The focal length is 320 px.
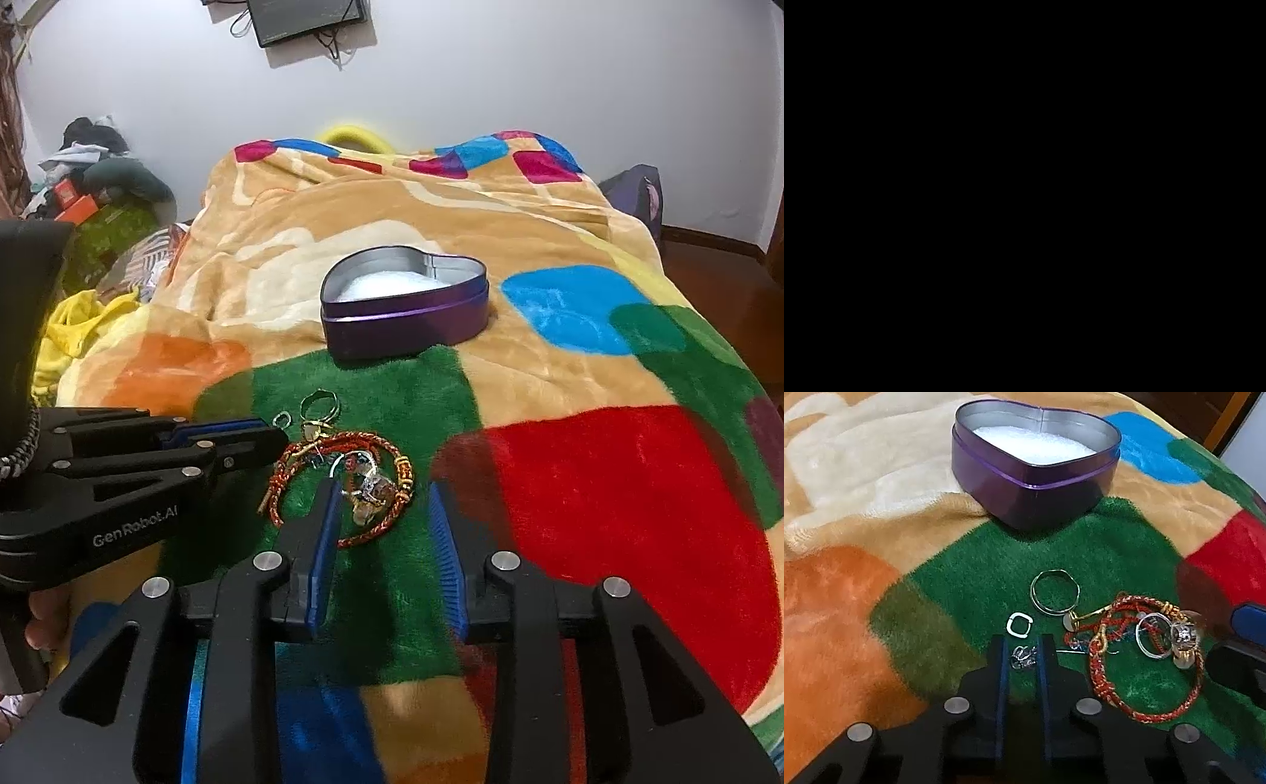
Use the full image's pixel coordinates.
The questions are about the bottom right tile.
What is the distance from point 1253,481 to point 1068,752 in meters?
1.239

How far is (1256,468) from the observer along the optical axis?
858mm

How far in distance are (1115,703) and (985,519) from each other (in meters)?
0.106

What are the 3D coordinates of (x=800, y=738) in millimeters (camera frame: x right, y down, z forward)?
(-62, 44, 65)

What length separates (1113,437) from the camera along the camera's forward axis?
17.3 centimetres

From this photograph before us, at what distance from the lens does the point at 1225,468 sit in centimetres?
26.8

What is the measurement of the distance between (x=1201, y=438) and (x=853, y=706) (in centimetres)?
203.8

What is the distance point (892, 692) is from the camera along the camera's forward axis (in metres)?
0.090

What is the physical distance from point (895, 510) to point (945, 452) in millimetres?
66

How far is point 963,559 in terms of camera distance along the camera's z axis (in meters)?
0.142

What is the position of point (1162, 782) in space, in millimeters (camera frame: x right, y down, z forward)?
(34, 49, 63)

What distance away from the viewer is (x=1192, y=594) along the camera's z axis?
5.91 inches

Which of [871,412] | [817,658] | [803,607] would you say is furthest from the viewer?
[871,412]

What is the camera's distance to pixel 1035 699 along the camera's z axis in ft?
0.367

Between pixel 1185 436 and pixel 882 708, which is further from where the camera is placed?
pixel 1185 436

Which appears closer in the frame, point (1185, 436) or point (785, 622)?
point (785, 622)

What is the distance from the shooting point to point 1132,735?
6.9 cm
